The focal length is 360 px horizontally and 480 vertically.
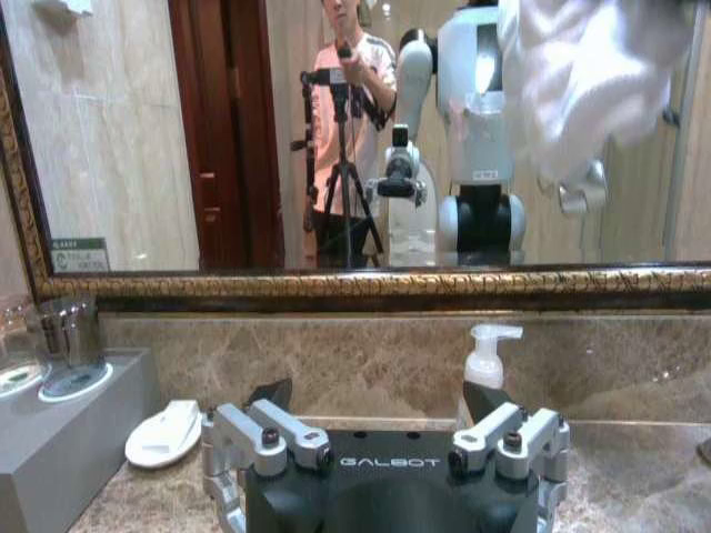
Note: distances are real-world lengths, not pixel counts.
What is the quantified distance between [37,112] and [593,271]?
903 mm

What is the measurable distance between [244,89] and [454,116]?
1111mm

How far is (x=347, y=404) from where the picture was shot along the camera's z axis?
51.3cm

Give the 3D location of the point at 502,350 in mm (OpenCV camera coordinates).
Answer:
(190, 77, 475)

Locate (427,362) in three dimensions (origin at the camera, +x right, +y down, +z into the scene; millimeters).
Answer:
(93, 92, 490)

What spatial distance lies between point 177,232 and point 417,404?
82.3 cm

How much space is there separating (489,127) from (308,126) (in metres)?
0.739

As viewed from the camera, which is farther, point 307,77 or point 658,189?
point 658,189

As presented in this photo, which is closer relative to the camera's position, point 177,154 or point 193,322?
point 193,322

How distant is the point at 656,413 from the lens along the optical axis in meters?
0.467

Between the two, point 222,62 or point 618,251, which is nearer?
point 222,62

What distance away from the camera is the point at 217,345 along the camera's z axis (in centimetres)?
51.8

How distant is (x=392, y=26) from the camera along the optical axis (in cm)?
263.0

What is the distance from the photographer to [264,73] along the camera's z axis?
5.505 ft

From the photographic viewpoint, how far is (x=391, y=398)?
0.504m

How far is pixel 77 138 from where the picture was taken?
705 millimetres

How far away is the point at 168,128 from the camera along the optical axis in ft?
3.236

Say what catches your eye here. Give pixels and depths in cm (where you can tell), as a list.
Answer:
- soap bottle (484, 360): 38.1 cm
- blurred white mass (588, 78)
